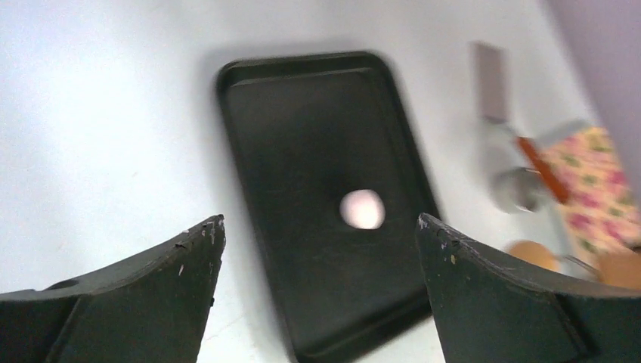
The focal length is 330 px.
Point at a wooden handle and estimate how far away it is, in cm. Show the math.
Pixel: (555, 185)
Edges: (519, 137), (567, 201)
Size in pixels = sqrt((567 - 519)^2 + (201 - 137)^2) = 80 px
True size: about 11.0 cm
Distance from the camera = focal length * true size / size in pixels = 330 * 11.0 / 80 = 45.4 cm
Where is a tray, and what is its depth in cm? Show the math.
Pixel: (321, 141)
Edges: (300, 57), (380, 344)
Size in pixels = sqrt((380 - 300)^2 + (344 - 57)^2) = 298 px
True size: about 34.8 cm
Distance from the camera = focal length * true size / size in pixels = 330 * 34.8 / 298 = 38.5 cm
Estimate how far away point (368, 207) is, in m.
0.366
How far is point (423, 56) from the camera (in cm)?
49.5
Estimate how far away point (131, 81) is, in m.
0.327
